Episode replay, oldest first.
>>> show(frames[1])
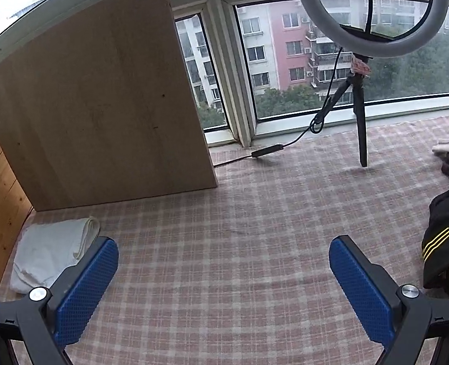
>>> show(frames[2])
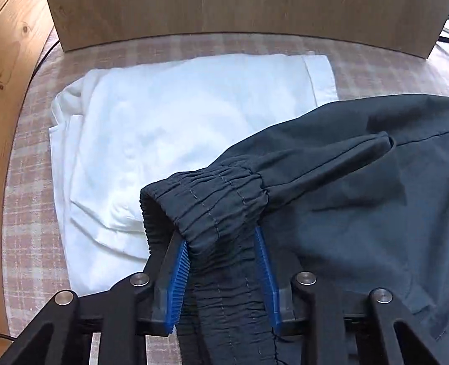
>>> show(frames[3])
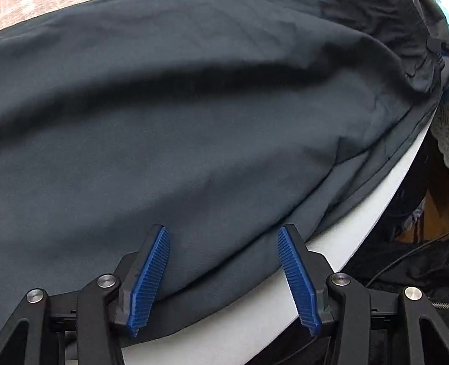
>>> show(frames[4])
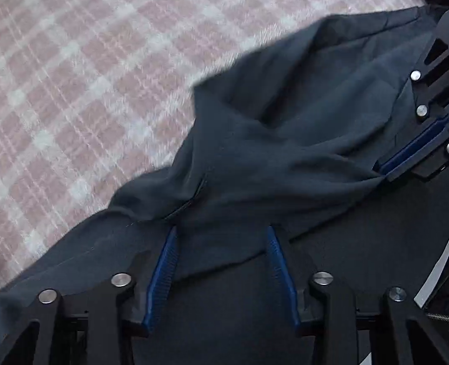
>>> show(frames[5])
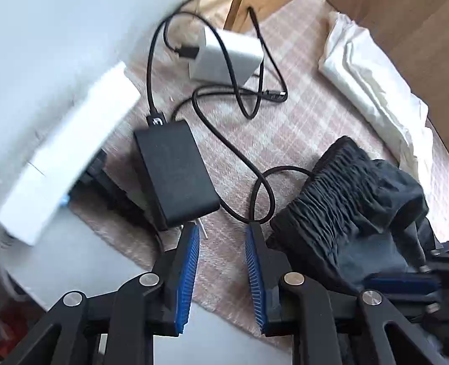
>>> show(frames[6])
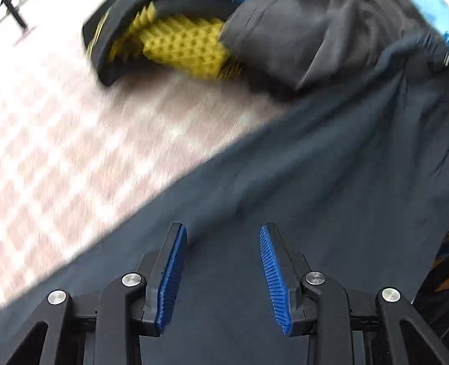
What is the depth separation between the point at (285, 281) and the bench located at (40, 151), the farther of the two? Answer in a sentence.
It's 169 mm deeper.
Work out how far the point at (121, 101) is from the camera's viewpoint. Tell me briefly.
Close to 269 mm.
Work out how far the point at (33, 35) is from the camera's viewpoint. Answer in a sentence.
The depth is 328 mm.
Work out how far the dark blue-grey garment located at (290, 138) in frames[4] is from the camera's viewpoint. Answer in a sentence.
The depth is 142 mm.
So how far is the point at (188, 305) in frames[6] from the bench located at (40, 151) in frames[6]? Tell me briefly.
Close to 238 mm.
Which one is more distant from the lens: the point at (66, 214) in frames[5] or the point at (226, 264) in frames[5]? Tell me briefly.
the point at (226, 264) in frames[5]
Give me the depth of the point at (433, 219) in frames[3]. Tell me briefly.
945 mm.
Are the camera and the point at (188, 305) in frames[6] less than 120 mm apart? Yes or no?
no
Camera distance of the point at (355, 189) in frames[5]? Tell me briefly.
Around 203 mm.
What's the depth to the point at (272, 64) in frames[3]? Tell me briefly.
Estimated at 163 mm.
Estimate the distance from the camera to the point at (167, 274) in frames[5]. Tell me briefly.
81 mm.
